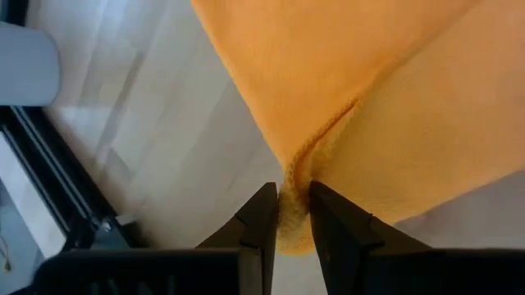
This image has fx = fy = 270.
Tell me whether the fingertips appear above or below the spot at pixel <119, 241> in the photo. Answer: Above.
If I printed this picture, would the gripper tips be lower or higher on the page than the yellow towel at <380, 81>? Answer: Lower.
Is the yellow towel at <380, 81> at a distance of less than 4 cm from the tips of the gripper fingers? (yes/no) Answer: No.
